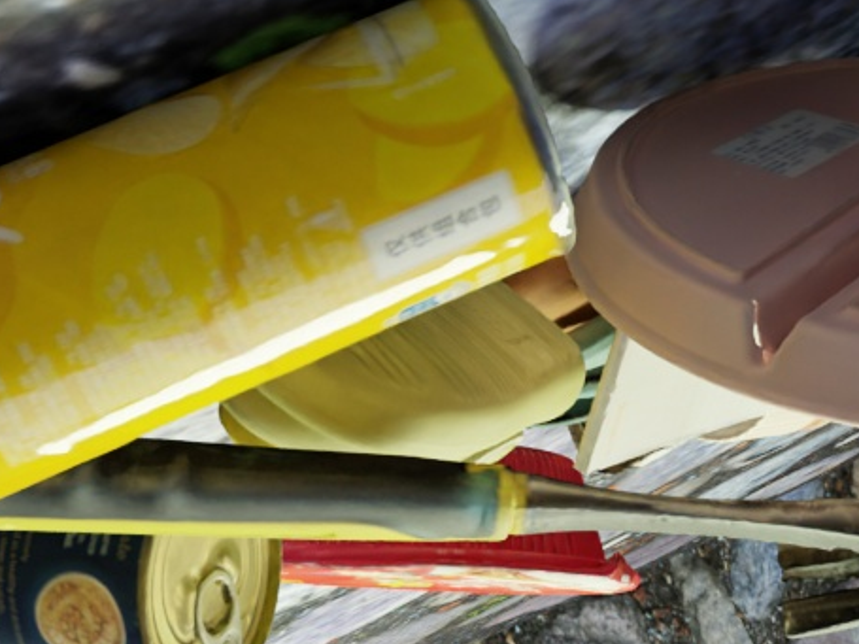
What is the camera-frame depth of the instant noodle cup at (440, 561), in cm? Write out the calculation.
Edges: (281, 575), (639, 575)
Physical span across the view ≈ 17.3 cm
Apparent span = 639 − 281 = 358 px
Focal length ≈ 1730 px
Distance = focal length × physical span / apparent span = 1730 × 17.3 / 358 = 83.6 cm
